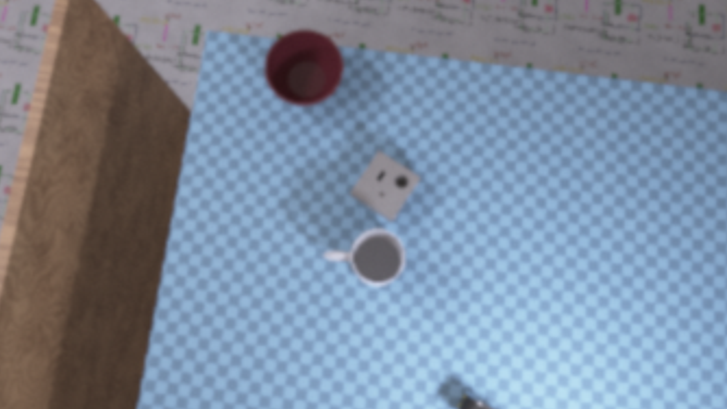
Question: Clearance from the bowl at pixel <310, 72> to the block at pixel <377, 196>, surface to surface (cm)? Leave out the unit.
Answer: 11.5

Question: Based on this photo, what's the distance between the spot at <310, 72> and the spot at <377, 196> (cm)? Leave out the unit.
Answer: 24.5

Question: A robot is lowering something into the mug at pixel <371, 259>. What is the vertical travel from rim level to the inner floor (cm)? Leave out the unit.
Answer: 9.5

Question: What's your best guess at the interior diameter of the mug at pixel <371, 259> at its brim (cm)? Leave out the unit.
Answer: 7.5

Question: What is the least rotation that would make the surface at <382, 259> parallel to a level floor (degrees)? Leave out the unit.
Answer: 0

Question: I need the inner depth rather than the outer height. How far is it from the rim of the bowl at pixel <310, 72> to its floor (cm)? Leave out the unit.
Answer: 6.6

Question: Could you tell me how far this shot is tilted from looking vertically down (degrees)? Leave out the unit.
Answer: 8

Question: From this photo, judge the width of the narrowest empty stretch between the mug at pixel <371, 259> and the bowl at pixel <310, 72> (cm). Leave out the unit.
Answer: 21.8

